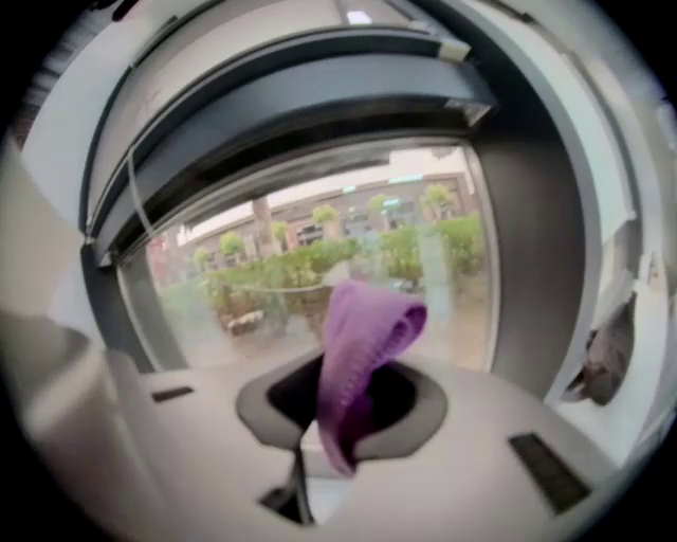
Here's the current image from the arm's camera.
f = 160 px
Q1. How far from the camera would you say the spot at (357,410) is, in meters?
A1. 0.071 meters, roughly.

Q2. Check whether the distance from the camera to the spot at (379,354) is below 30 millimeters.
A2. No

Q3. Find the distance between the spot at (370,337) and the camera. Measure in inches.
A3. Close to 3.0 inches.

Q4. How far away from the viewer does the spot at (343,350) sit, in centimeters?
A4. I'd estimate 8.1 centimeters.

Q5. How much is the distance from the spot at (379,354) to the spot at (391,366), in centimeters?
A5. Around 1.1 centimeters.

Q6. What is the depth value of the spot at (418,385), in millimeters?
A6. Around 57 millimeters.

